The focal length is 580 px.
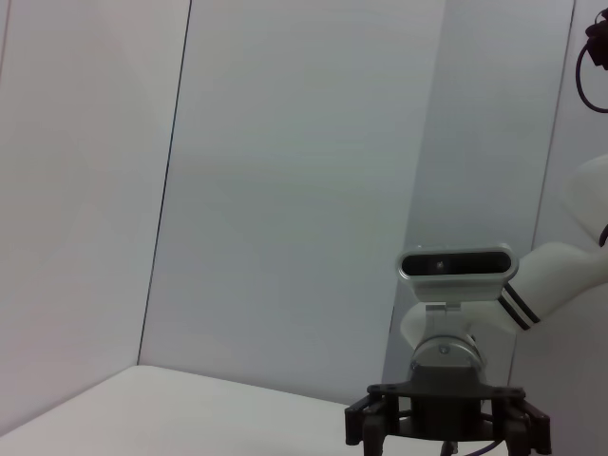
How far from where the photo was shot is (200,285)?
87.2cm

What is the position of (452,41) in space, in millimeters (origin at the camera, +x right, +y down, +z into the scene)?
(373, -456, 1405)

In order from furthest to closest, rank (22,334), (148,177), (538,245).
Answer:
(538,245) > (148,177) > (22,334)

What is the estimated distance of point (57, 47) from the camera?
2.012 ft

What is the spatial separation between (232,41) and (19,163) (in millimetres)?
412

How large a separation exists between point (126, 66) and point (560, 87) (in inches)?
41.36

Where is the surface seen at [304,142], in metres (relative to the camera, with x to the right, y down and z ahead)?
(0.010, -0.132, 0.861)

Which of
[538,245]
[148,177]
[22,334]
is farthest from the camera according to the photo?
[538,245]

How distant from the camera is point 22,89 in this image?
1.864ft

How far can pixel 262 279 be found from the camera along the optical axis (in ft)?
2.826

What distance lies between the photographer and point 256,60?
2.868 feet

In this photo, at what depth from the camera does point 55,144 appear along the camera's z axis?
0.626m

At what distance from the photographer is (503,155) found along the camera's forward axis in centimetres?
137.2

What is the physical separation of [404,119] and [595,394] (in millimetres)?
907

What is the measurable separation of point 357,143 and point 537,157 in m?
0.698

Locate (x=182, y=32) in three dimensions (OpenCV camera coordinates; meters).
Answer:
(-0.172, -0.297, 0.873)

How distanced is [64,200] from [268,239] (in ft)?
1.003

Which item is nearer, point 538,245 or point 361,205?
point 361,205

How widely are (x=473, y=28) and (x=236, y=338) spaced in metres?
0.991

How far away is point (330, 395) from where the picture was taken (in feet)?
2.765

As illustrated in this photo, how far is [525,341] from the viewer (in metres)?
1.368

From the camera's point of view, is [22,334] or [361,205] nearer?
[22,334]
